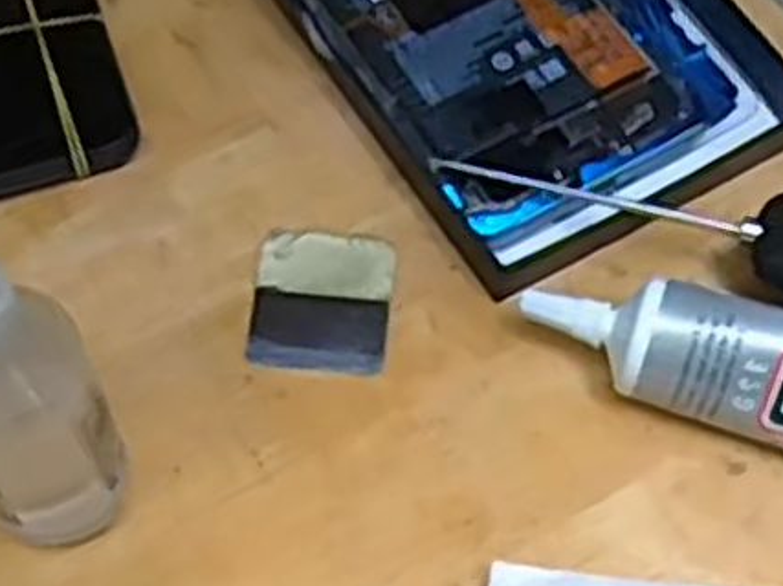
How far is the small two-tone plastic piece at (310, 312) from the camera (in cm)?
33.5
